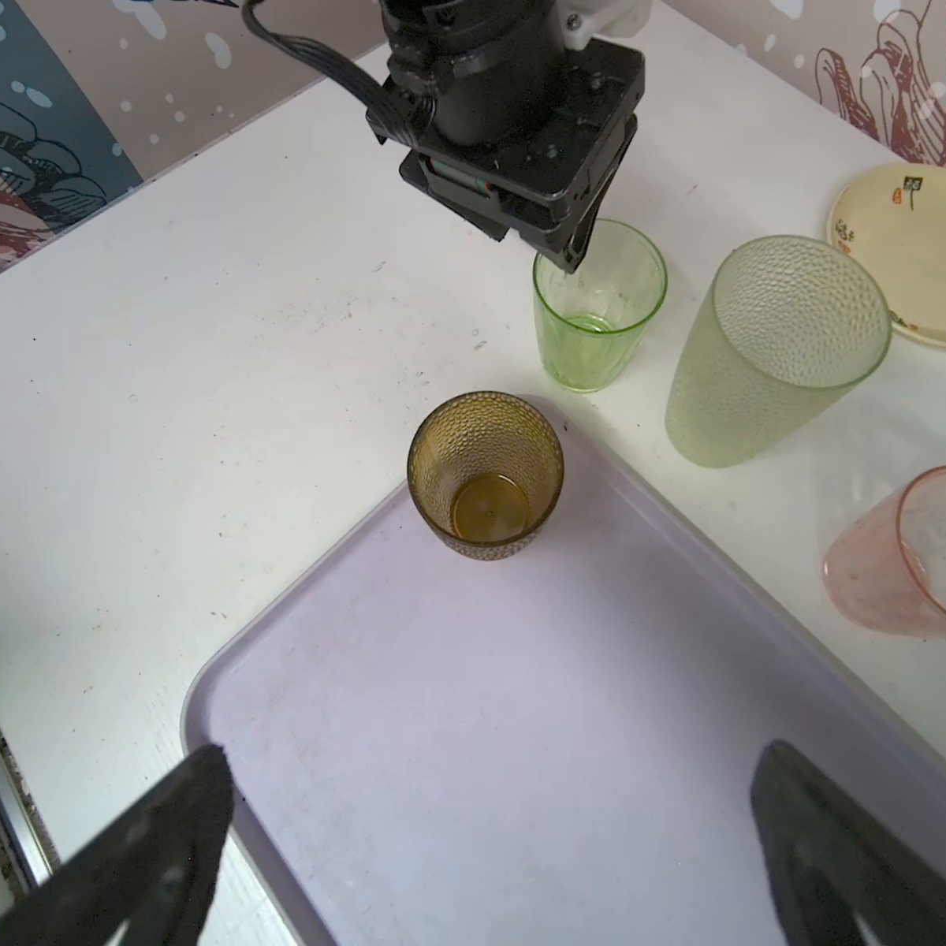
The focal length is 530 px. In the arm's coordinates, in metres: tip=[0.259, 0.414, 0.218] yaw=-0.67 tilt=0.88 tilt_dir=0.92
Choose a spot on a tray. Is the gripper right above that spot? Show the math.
Tray: pixel (560, 696)
Where the gripper would land: (504, 739)
Gap right in the image ≈ 0.030 m
Gap up in the image ≈ 0.020 m
Image right, in the arm's axes = (cos(yaw), sin(yaw)) = (cos(-0.67), sin(-0.67)) = (0.784, -0.621)
Image up, in the arm's axes = (-sin(yaw), cos(yaw)) = (0.621, 0.784)
Move = gap right · image right + gap up · image up = 0.030 · (0.784, -0.621) + 0.020 · (0.621, 0.784) = (0.036, -0.003) m
Target = tip + move = (0.259, 0.414) + (0.036, -0.003) = (0.295, 0.411) m
Distance to move = √(0.036² + (-0.003)²) = 0.036 m
Lined up (within 0.02 m)? 0.036 ≥ 0.02, so no
